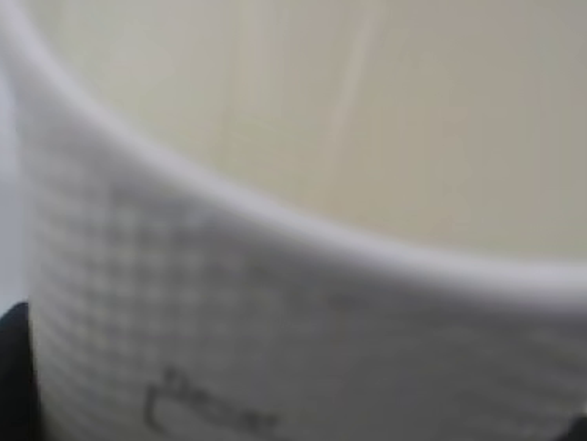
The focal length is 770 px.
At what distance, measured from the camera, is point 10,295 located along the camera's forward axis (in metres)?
0.27

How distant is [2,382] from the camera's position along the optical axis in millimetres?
81

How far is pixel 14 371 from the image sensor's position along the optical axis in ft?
0.28

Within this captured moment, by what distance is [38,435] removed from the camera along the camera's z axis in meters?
0.09
